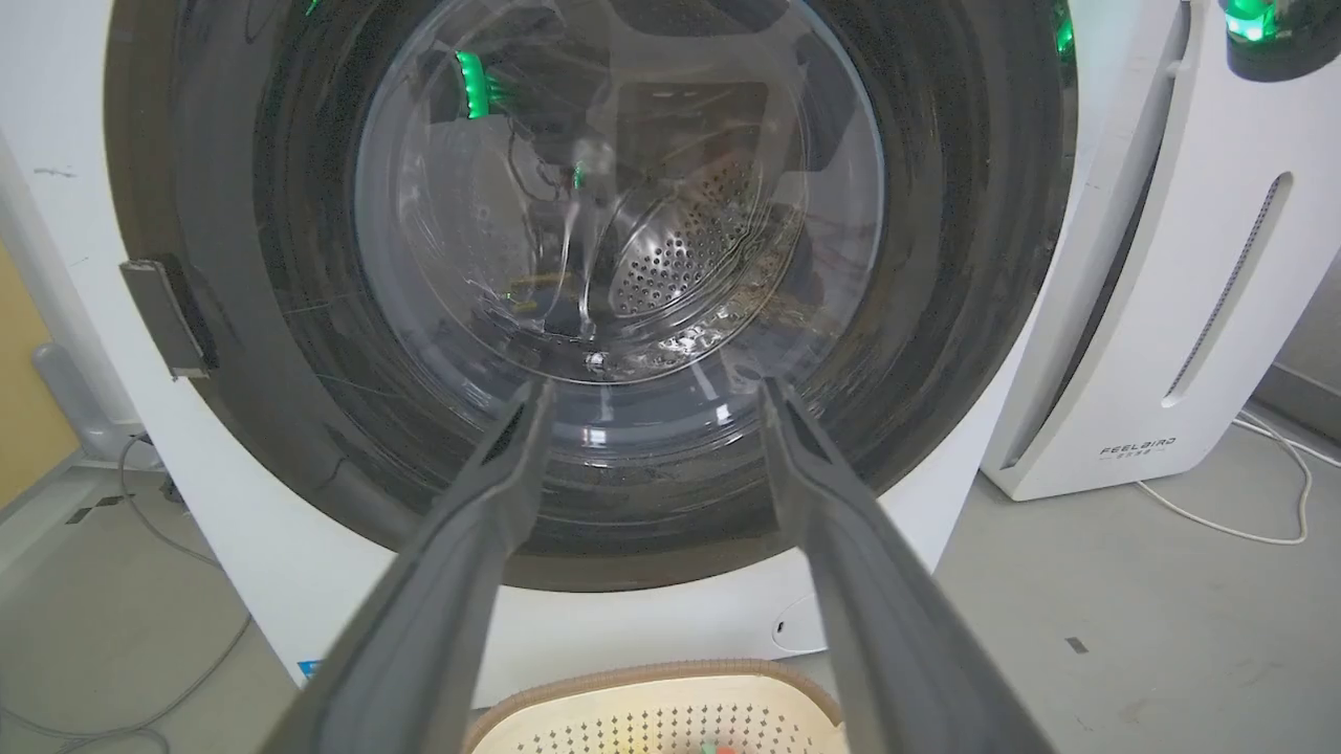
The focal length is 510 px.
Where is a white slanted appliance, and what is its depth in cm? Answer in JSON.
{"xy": [393, 205], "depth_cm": 27.7}
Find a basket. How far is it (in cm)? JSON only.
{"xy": [742, 705], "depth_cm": 42.1}
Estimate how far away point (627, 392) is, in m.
0.373
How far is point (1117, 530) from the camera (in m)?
0.726
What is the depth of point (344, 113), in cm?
24.1
